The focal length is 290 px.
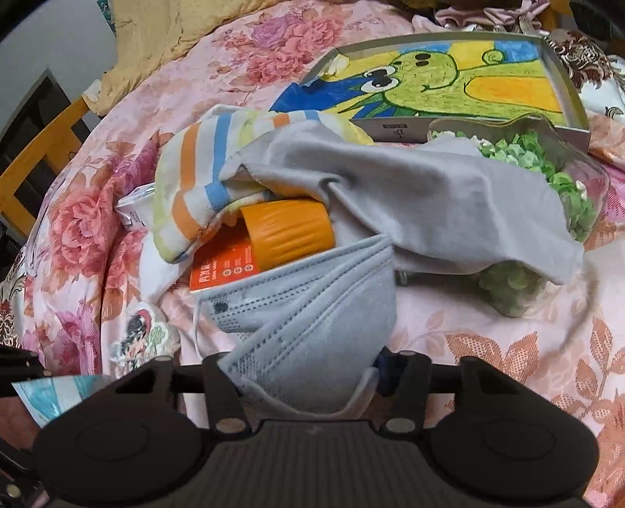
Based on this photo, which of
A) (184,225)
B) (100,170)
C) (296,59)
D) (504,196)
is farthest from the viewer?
(296,59)

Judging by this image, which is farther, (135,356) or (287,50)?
(287,50)

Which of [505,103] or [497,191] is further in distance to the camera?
[505,103]

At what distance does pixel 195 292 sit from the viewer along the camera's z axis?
16.2 centimetres

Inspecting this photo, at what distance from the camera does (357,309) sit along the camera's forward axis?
108 mm

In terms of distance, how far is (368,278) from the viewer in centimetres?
11.2

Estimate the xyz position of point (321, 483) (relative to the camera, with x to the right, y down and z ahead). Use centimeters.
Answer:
(0.1, 3.7, 4.1)

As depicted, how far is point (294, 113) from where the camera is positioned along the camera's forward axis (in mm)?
181

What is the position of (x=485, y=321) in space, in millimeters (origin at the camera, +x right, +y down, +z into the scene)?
(103, 30, 154)

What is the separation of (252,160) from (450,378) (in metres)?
0.134

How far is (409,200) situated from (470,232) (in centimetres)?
3.1

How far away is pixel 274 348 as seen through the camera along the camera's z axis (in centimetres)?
9.1

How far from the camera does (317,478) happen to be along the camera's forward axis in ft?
0.138

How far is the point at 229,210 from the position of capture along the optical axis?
15.1 cm

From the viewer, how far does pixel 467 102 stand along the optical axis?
0.247m

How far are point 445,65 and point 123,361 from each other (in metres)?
0.480

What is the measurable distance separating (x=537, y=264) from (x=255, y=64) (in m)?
0.651

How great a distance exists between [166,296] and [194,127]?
0.414ft

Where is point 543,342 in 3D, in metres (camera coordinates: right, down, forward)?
(0.137, 0.043, 0.132)

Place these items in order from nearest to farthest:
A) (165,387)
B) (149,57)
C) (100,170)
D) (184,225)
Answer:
(165,387), (184,225), (100,170), (149,57)

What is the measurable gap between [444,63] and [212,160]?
0.352m

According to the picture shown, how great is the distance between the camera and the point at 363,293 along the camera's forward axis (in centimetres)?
11.0
